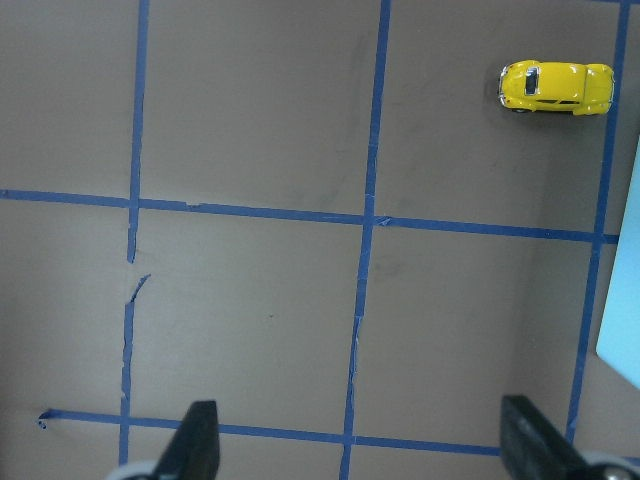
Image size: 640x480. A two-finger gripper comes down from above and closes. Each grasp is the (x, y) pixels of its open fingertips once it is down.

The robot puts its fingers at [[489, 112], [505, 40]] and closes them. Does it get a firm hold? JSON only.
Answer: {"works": false, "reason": "slips"}

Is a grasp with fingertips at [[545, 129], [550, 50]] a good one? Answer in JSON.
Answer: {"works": true}

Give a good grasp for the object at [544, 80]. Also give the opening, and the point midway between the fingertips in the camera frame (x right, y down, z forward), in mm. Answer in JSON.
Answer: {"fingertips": [[549, 122], [555, 57]], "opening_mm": 63, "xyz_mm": [226, -146, 460]}

